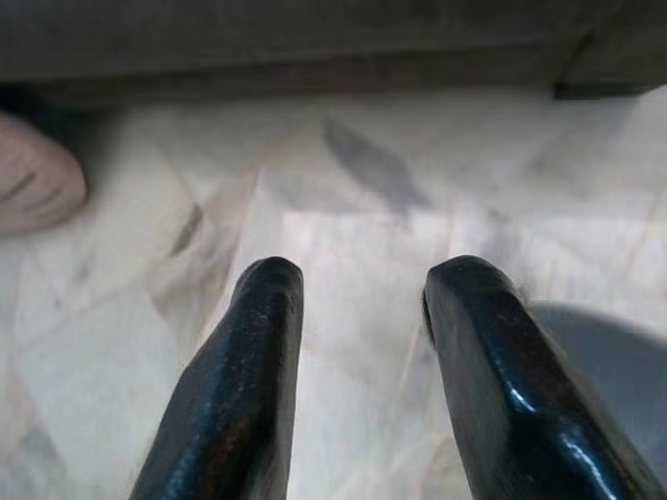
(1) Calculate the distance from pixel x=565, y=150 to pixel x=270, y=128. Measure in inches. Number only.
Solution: 19.7
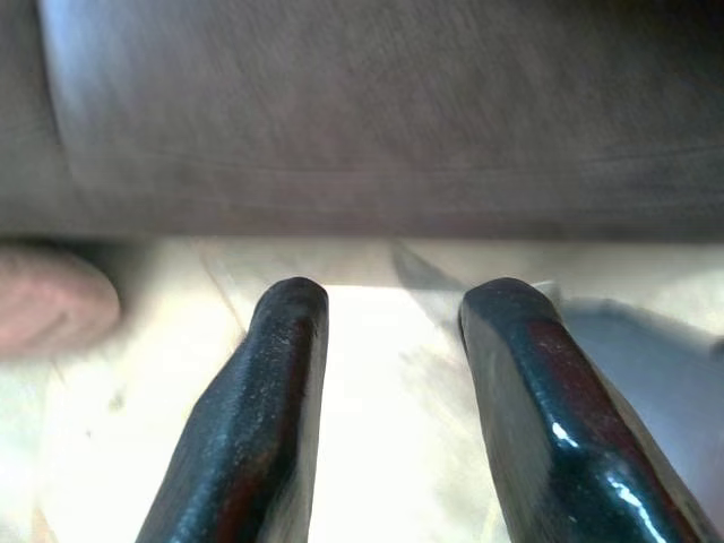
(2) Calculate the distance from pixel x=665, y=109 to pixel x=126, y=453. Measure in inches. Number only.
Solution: 32.1
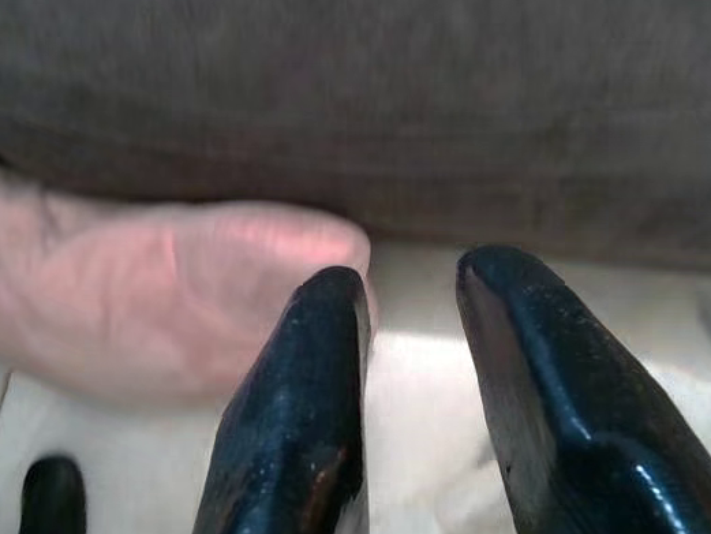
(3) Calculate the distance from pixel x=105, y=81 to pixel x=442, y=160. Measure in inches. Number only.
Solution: 7.6
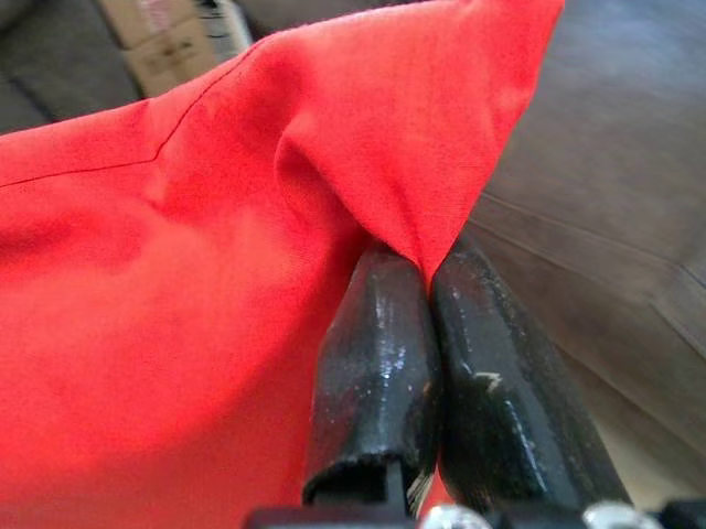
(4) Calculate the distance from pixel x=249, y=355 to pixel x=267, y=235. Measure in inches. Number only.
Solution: 1.0
